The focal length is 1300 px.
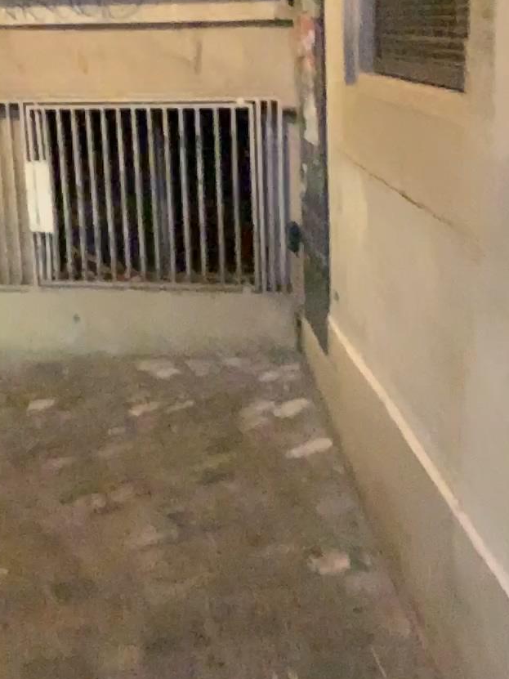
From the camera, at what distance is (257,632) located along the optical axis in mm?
2379

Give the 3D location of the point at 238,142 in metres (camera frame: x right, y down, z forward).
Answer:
(-0.05, -0.62, 4.07)

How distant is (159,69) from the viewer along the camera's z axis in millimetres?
4034

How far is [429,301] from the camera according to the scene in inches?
84.3

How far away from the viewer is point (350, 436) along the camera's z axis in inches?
112

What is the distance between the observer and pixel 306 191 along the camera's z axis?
11.6 feet

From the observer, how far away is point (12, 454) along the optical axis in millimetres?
3405

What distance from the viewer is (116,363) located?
4.12 m

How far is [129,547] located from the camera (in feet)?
9.16

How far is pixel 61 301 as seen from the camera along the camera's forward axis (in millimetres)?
4384
